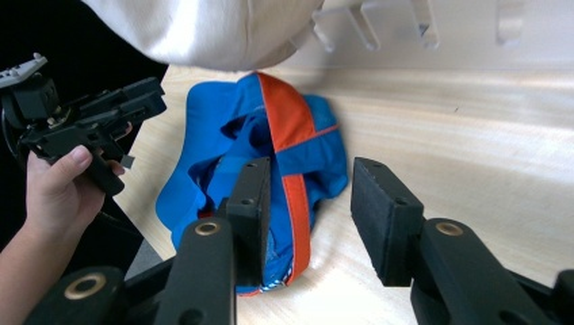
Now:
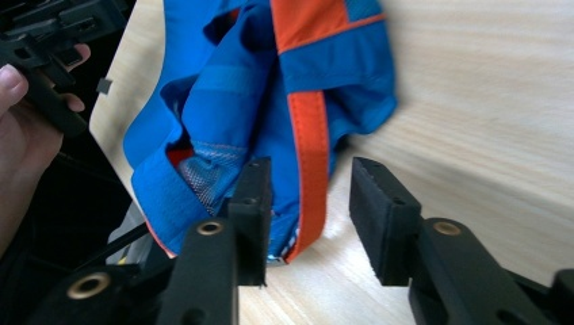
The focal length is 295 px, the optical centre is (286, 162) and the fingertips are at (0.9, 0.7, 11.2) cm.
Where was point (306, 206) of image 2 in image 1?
[297, 244]
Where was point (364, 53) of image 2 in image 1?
[326, 150]
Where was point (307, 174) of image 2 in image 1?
[297, 225]
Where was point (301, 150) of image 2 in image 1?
[291, 211]
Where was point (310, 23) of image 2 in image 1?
[293, 133]
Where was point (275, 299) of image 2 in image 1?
[279, 316]
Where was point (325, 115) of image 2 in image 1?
[305, 189]
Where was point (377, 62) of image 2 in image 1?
[334, 155]
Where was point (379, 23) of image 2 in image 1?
[335, 131]
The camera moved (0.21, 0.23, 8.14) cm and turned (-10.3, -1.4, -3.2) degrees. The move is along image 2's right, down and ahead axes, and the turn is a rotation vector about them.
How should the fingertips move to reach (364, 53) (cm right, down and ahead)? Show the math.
Match in image 1: (326, 150)
Lens distortion: small
Corrected for the turn = (326, 150) rotated by (10.3, 1.4, 3.2) degrees = (337, 98)
Shift in y = 98 − 53 = 45 px
Pixels from centre = 98 − 162 = -64 px
Depth = (focal length × move down − pixels from centre × move ahead) / shift = (295 × 0.23 − (-64) × 8.14) / 45 = (67.85 − (-520.96)) / 45 = 588.81 / 45 = 13.1 cm
Right of the camera = (x − centre x) × depth / focal length = (364 − 286) × 13.1 / 295 = 3.5 cm
Down from the camera = (y − centre y) × depth / focal length = (53 − 162) × 13.1 / 295 = -4.8 cm
Offset = (right, down, depth) − fingertips = (3.5, -4.8, 13.1) − (0.9, 0.7, 11.2) = (2.6, -5.5, 1.9) cm
If I closed now, would that point be between the fingertips? no
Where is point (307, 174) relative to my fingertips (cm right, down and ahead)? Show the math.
Match in image 1: (297, 225)
Lens distortion: small
Corrected for the turn = (297, 225) rotated by (10.3, 1.4, 3.2) degrees = (302, 172)
Shift in x = 302 − 307 = -5 px, too small to triangulate
Depth ≈ 12.6 cm
Right of the camera = (x − centre x) × depth / focal length = (307 − 286) × 12.6 / 295 = 0.9 cm
Down from the camera = (y − centre y) × depth / focal length = (174 − 162) × 12.6 / 295 = 0.5 cm
Offset = (right, down, depth) − fingertips = (0.9, 0.5, 12.6) − (0.9, 0.7, 11.2) = (0.0, -0.2, 1.4) cm
If I closed now, would that point be between the fingertips? maybe
